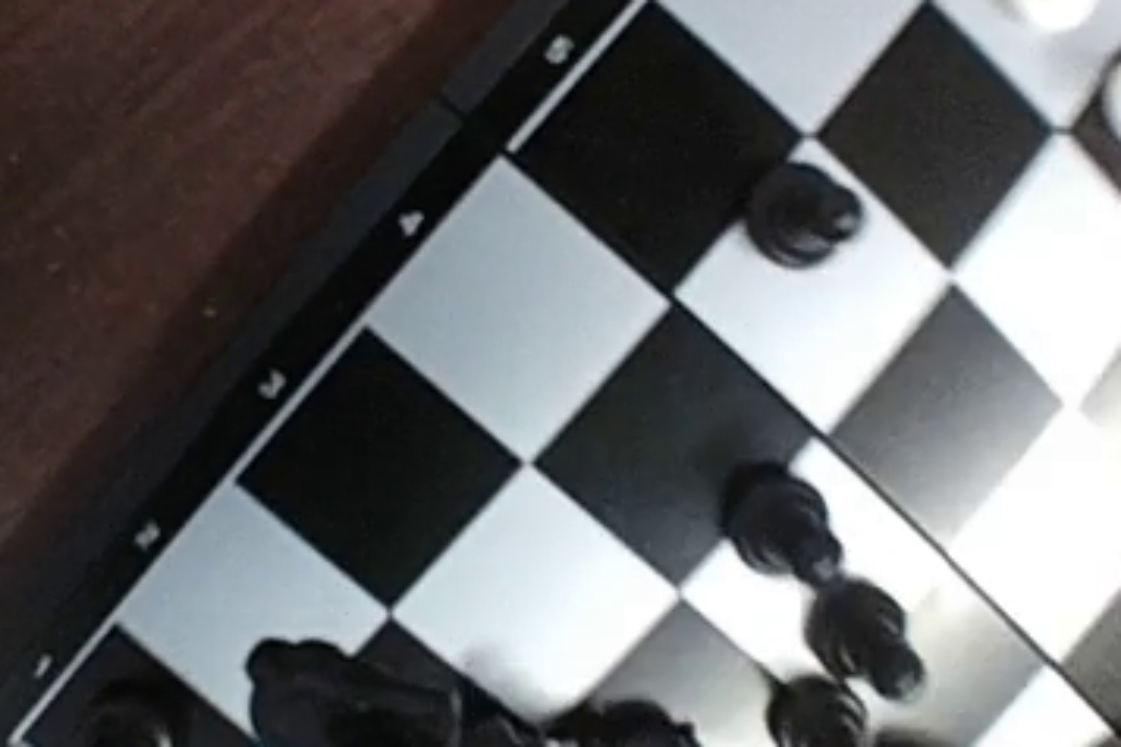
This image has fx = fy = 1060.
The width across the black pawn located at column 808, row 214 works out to 15 millimetres.
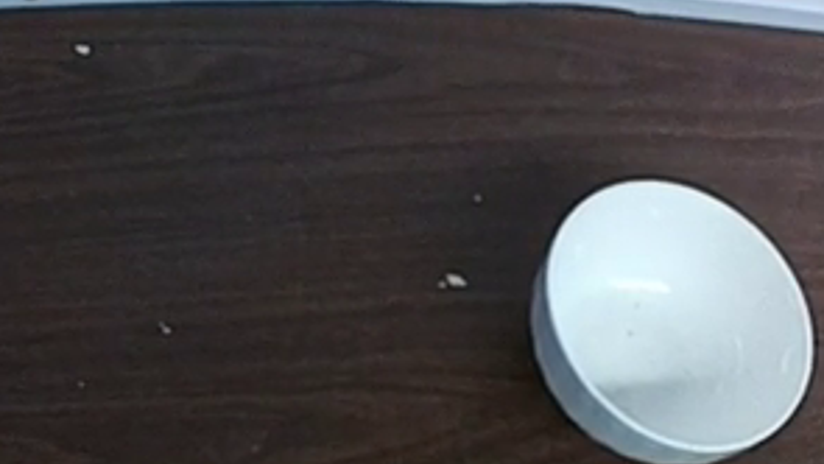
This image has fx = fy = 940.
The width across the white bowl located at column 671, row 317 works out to 116 millimetres.
